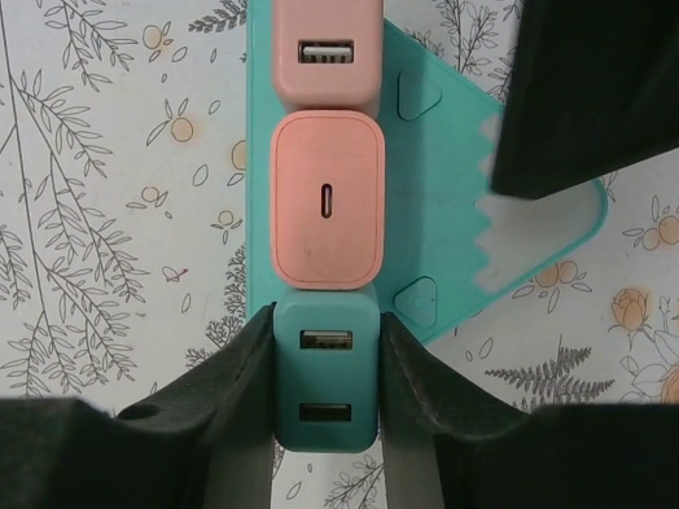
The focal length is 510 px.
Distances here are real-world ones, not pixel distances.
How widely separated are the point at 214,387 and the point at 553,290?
0.172 meters

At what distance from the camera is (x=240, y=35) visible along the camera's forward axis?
186 millimetres

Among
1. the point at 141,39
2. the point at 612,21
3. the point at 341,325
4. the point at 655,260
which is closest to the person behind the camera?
the point at 612,21

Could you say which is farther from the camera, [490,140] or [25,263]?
[25,263]

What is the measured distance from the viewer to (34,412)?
0.113ft

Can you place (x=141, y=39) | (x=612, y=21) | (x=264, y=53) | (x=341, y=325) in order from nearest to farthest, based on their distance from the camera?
(x=612, y=21) → (x=341, y=325) → (x=264, y=53) → (x=141, y=39)

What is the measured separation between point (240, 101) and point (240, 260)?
0.195 ft

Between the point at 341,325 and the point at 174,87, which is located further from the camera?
the point at 174,87

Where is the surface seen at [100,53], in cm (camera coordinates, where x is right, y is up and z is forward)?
(-8.5, 7.1, 17.9)

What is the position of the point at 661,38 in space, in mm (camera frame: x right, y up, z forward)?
(54, 36, 84)

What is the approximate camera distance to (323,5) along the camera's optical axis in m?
0.113

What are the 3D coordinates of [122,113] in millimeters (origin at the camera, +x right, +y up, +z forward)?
(-78, 51, 182)

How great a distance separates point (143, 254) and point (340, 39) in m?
0.115

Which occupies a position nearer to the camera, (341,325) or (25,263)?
(341,325)

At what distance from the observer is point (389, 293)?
16.4cm

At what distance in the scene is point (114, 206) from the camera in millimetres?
185

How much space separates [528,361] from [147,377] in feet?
0.512

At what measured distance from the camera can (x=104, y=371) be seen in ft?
0.622

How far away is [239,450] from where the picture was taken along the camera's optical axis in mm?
78

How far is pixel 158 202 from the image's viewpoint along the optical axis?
18.7 cm

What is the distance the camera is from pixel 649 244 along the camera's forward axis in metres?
0.223

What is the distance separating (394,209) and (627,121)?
7.4 cm

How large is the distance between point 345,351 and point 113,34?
0.143m
